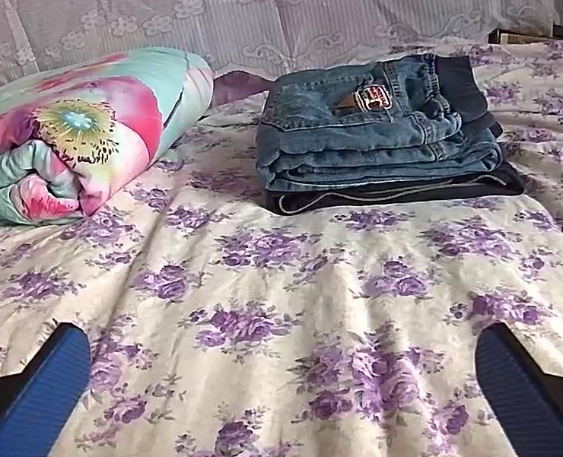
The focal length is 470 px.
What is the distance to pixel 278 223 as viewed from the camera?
40.8 cm

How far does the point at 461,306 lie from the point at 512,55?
0.51 meters

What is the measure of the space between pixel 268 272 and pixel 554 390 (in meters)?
0.27

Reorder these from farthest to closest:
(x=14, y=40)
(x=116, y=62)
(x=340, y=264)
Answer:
(x=14, y=40) > (x=116, y=62) > (x=340, y=264)

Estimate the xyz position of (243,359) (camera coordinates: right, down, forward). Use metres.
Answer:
(-0.021, 0.073, 0.253)

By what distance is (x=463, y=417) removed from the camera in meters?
0.19

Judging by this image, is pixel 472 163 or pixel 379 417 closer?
pixel 379 417

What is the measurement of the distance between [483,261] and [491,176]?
0.16 meters

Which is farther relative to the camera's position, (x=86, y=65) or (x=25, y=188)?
(x=86, y=65)

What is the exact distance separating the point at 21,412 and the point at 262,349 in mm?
190

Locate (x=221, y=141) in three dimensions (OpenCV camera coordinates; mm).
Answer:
(-80, -116, 618)

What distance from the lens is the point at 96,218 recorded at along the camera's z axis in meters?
0.40

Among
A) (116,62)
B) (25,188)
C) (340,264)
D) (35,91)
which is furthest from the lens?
(116,62)

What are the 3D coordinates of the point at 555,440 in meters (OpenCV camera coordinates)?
(0.050, 0.040, 0.069)

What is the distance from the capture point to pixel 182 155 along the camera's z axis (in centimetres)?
58.5

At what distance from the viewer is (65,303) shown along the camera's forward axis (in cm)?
29.3

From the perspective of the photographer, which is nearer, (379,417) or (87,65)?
(379,417)

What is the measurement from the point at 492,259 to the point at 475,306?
5.8 cm

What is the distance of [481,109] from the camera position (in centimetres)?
41.1

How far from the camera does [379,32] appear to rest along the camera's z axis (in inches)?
26.97

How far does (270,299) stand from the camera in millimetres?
304

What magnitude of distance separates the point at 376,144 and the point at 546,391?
339 millimetres

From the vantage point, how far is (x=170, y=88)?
1.960ft
